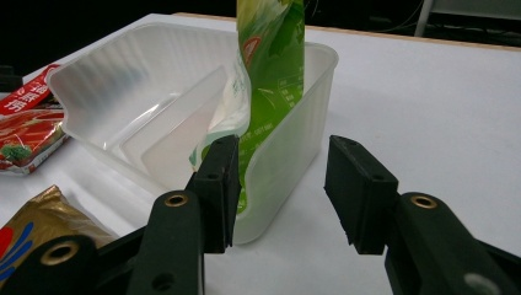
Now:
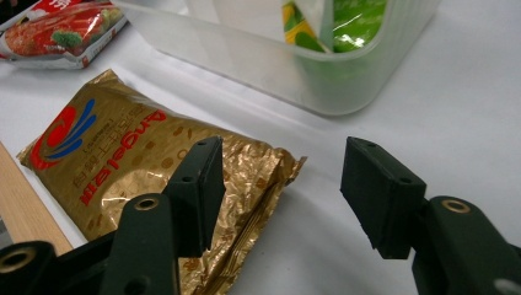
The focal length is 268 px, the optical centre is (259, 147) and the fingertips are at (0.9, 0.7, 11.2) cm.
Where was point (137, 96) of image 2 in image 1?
[77, 219]
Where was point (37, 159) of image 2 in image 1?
out of view
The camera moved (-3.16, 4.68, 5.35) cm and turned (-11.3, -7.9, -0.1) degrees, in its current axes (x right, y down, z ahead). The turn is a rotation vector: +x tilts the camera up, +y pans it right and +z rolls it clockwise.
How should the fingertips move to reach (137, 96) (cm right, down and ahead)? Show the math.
Match in image 1: (77, 219)
Lens distortion: small
With the camera's turn undone = (77, 219) rotated by (11.3, 7.9, 0.1) degrees = (131, 161)
Parallax in y = 161 − 96 = 65 px
Pixels from centre = 161 − 147 = 14 px
Depth = (focal length × move down − pixels from centre × move ahead) / parallax = (268 × 4.68 − 14 × 5.35) / 65 = (1254.24 − 74.9) / 65 = 1179.34 / 65 = 18.1 cm
Right of the camera = (x − centre x) × depth / focal length = (137 − 259) × 18.1 / 268 = -8.2 cm
Down from the camera = (y − centre y) × depth / focal length = (96 − 147) × 18.1 / 268 = -3.4 cm
From the fingertips = (right, down, depth) − fingertips = (-8.2, -3.4, 18.1) − (0.9, 0.7, 11.2) = (-9.1, -4.1, 6.9) cm
Would the fingertips close on that exact spot? no
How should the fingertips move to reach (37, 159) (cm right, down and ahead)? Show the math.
Match in image 1: out of view, so can't triangulate
Depth ≈ 17.6 cm
Right of the camera ≈ -14.8 cm
Down from the camera ≈ 0.8 cm
From the fingertips = (right, down, depth) − fingertips = (-14.8, 0.8, 17.6) − (0.9, 0.7, 11.2) = (-15.7, 0.1, 6.4) cm
Would the fingertips close on that exact spot? no
